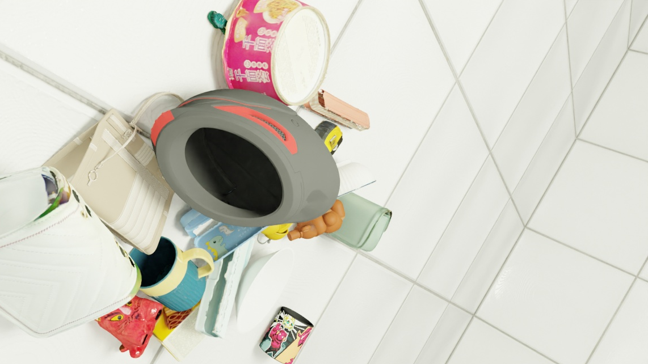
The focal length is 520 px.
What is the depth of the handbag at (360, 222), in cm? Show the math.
Endpoints: (338, 198), (389, 222)
Real span ≈ 12.1 cm
Span in pixels = √((389 - 338)² + (222 - 198)²) = 56 px
Depth = focal length × real span / span in pixels = 520 × 12.1 / 56 = 112.4 cm
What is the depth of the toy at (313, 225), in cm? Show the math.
Endpoints: (289, 240), (343, 208)
Real span ≈ 12.8 cm
Span in pixels = √((343 - 289)² + (240 - 208)²) = 63 px
Depth = focal length × real span / span in pixels = 520 × 12.8 / 63 = 105.7 cm
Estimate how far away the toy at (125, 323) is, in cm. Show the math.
Endpoints: (117, 339), (160, 303)
Real span ≈ 8.6 cm
Span in pixels = √((160 - 117)² + (339 - 303)²) = 56 px
Depth = focal length × real span / span in pixels = 520 × 8.6 / 56 = 79.9 cm
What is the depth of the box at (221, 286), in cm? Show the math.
Endpoints: (253, 236), (219, 337)
Real span ≈ 17.6 cm
Span in pixels = √((253 - 219)² + (337 - 236)²) = 107 px
Depth = focal length × real span / span in pixels = 520 × 17.6 / 107 = 85.5 cm
